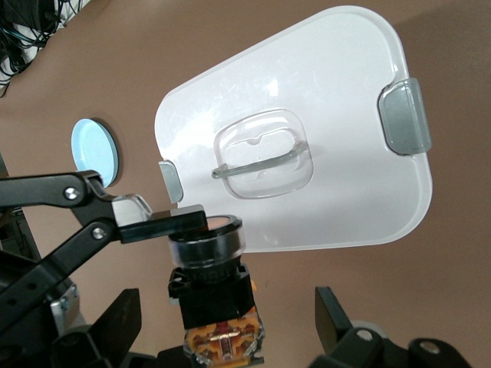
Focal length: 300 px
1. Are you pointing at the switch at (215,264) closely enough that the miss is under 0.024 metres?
yes
